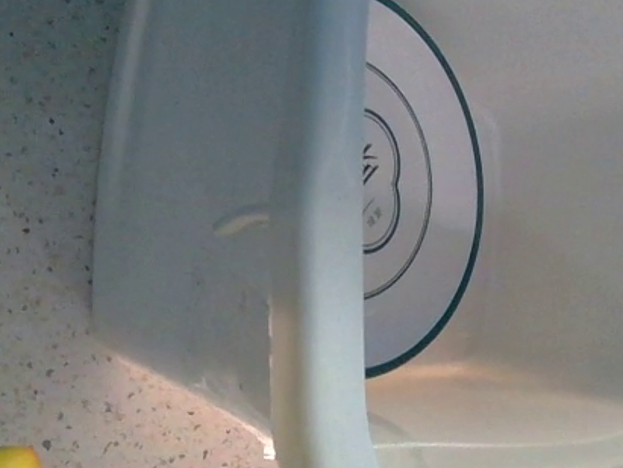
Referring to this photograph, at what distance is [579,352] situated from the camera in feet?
1.205

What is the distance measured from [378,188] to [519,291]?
0.172 m

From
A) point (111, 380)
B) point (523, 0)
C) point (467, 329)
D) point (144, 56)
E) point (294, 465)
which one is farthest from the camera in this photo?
point (467, 329)

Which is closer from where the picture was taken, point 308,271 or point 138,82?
point 308,271

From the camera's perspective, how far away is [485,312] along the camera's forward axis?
1.360 feet

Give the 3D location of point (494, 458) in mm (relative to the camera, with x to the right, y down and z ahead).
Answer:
(55, 67, 171)

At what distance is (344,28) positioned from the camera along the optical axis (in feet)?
0.335

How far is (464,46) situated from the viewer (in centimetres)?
35.7

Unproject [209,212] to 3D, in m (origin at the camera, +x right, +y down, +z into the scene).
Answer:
(-0.025, -0.005, 0.150)

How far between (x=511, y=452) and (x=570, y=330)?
0.723 ft

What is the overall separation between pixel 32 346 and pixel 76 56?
0.120m

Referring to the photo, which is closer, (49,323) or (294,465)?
(294,465)

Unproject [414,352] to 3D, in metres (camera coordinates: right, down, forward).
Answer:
(0.050, 0.057, 0.283)

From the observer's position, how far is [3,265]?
227mm

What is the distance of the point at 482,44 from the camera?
0.353m

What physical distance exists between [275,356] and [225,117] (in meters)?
0.067

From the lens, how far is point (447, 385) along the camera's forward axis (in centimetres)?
36.2

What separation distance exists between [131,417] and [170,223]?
0.394ft

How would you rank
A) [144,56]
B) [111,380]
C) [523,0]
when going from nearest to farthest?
[144,56], [111,380], [523,0]

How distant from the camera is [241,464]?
287 millimetres

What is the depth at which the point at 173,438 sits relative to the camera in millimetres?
266

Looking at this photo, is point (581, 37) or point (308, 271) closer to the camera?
point (308, 271)

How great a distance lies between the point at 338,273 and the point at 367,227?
0.623 feet
